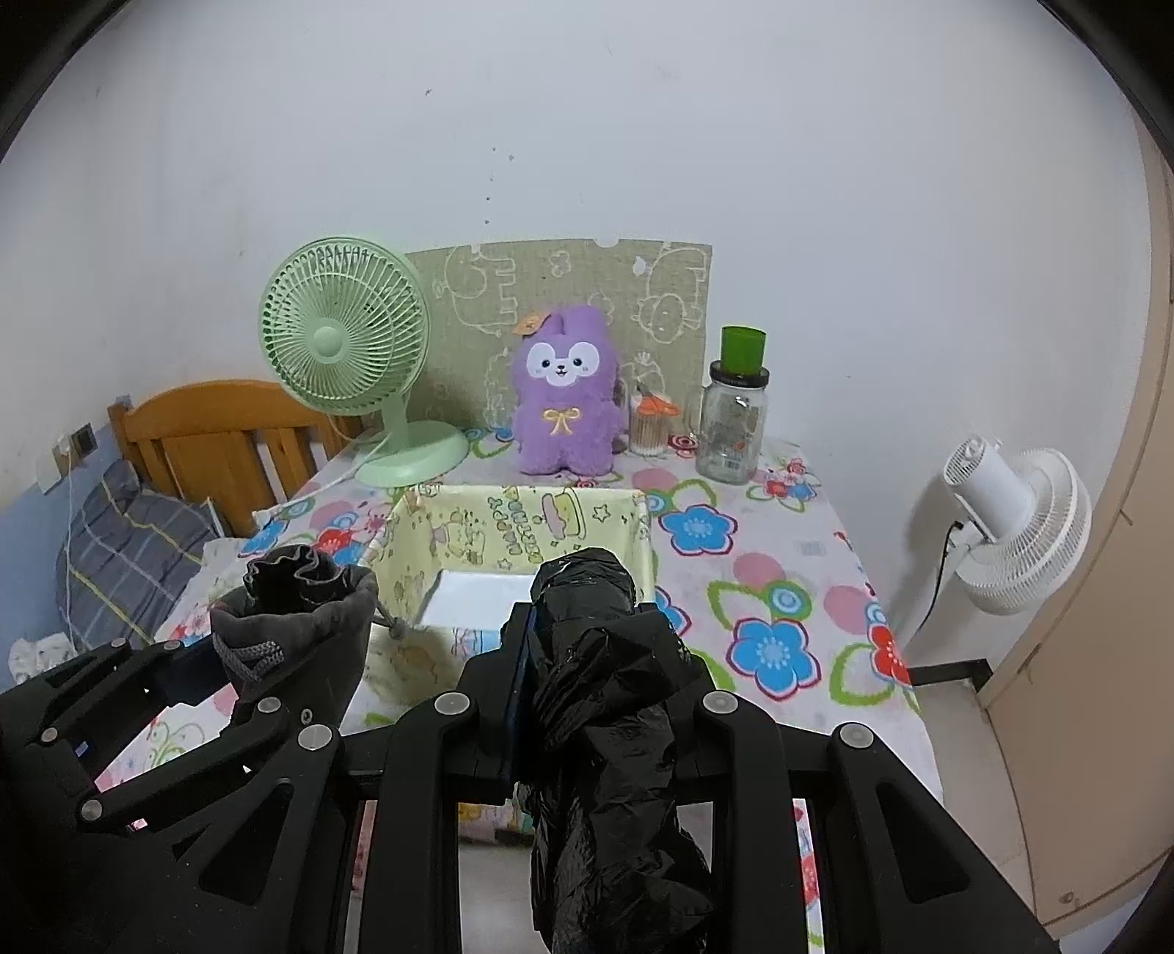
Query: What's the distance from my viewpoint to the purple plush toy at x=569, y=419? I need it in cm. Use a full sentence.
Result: Seen from the camera, the purple plush toy at x=569, y=419 lies at a depth of 53.8 centimetres.
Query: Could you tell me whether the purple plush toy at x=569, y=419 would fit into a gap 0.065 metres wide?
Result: no
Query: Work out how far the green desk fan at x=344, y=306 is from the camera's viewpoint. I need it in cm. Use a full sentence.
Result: The green desk fan at x=344, y=306 is at a depth of 39.2 centimetres.
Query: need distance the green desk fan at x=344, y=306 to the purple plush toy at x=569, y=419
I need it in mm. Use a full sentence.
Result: Measured in 3D, the distance from the green desk fan at x=344, y=306 to the purple plush toy at x=569, y=419 is 293 millimetres.
